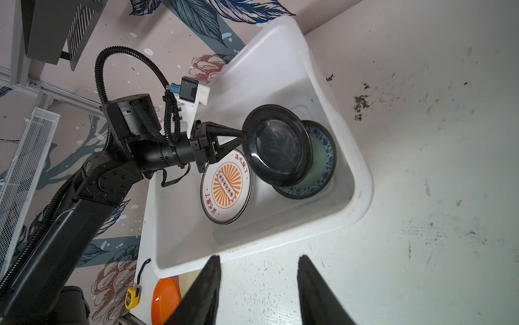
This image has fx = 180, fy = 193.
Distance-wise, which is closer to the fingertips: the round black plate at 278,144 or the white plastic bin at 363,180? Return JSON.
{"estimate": "white plastic bin"}
